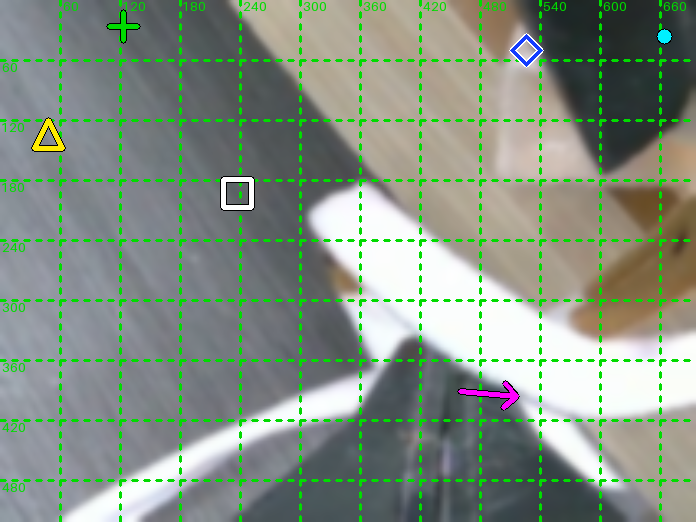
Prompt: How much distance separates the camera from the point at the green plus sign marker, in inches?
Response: Approximately 11.7 inches.

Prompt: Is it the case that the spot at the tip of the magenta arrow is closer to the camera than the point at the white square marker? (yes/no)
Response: Yes.

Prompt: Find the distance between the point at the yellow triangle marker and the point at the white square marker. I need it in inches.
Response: Approximately 2.0 inches.

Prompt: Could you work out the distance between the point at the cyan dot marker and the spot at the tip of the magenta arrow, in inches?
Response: Approximately 1.9 inches.

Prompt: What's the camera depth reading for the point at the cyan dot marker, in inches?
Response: Approximately 4.9 inches.

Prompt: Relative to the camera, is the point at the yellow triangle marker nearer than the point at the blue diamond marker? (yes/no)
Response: No.

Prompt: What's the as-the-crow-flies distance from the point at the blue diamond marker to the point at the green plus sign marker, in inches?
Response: Approximately 6.9 inches.

